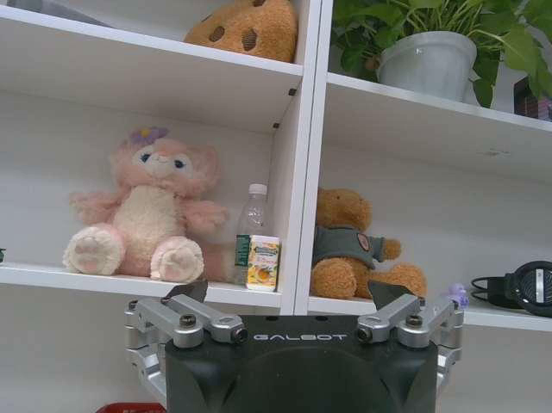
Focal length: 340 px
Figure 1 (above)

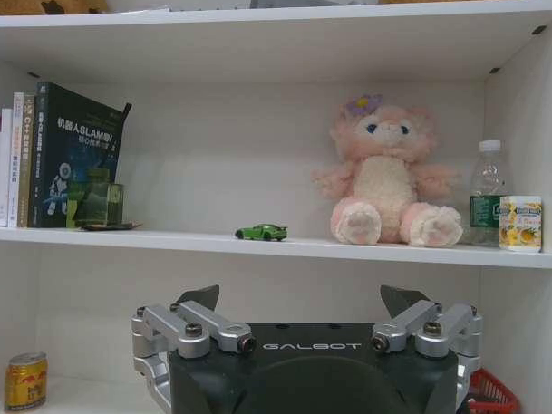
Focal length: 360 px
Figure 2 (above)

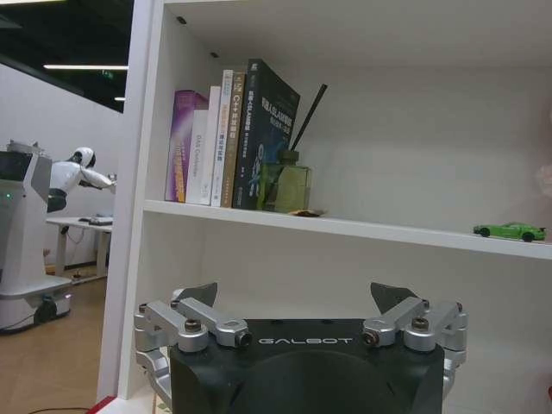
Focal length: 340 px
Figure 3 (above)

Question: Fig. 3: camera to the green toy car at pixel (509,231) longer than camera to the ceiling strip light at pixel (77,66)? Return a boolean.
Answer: false

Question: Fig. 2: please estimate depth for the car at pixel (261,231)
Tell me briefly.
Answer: Looks like 20.7 inches.

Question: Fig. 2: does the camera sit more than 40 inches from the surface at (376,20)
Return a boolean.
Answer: false

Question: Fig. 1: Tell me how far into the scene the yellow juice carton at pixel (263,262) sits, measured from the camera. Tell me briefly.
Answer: Estimated at 19.3 inches.

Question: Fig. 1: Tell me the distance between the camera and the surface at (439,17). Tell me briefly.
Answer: Estimated at 22.5 inches.

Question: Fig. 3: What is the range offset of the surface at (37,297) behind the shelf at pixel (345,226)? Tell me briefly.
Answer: 77.9 inches farther.

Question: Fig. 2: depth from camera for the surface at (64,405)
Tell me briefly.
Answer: Maybe 27.0 inches.

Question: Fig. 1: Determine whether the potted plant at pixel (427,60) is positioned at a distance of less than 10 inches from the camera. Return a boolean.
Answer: false

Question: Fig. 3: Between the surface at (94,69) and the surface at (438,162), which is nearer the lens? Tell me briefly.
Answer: I'd say the surface at (438,162).

